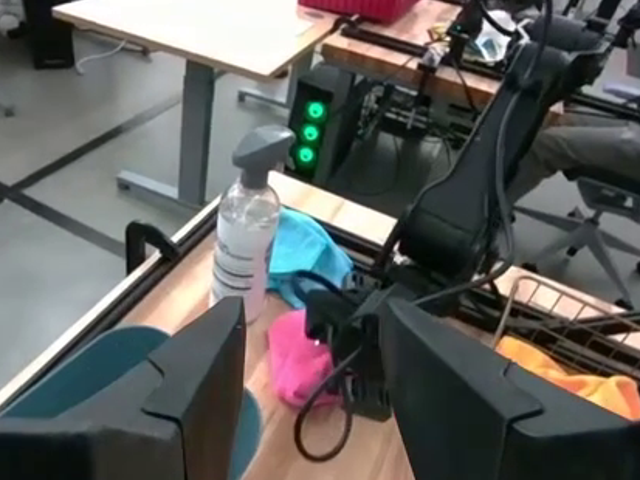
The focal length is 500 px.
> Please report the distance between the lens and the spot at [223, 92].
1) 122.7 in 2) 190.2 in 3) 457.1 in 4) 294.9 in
1)
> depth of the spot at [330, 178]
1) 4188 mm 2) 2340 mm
2)
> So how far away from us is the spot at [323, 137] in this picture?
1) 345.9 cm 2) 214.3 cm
2)
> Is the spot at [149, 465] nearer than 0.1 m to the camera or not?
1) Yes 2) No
1)
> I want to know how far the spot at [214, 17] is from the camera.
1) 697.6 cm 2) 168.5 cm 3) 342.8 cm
2)
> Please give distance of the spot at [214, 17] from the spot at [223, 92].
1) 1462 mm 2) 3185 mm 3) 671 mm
1)
